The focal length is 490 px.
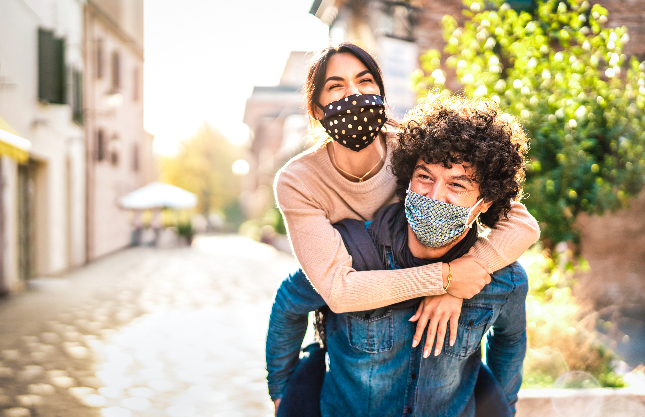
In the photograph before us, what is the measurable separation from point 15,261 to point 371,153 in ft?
33.8

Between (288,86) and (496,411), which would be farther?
(288,86)

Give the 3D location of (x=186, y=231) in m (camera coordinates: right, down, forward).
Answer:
(-6.75, 1.16, 24.17)

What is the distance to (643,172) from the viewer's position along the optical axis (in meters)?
5.09

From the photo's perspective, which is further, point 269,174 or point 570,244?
point 269,174

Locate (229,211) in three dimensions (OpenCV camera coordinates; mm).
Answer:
(-8950, 289, 47031)

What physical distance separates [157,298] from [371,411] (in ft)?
27.8

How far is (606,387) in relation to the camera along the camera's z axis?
3.92 metres

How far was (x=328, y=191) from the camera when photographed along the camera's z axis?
209 cm

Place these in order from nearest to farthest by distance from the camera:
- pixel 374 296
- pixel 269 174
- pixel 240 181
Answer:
pixel 374 296 < pixel 269 174 < pixel 240 181

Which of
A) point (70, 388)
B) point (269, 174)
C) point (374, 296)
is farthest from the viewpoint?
point (269, 174)

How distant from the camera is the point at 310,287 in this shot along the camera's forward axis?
2035mm

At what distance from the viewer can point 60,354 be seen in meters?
5.81

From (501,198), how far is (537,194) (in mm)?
3234

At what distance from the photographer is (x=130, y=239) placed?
78.1ft

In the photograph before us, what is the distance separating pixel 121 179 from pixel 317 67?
67.1 ft

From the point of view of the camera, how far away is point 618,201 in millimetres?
5527

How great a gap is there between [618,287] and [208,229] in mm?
36003

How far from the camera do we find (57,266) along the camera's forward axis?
12766mm

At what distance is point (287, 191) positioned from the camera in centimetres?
198

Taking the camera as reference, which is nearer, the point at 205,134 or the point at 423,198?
the point at 423,198

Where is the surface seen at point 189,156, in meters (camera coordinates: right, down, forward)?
(-10.83, -4.24, 39.66)

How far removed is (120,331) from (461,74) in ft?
18.7
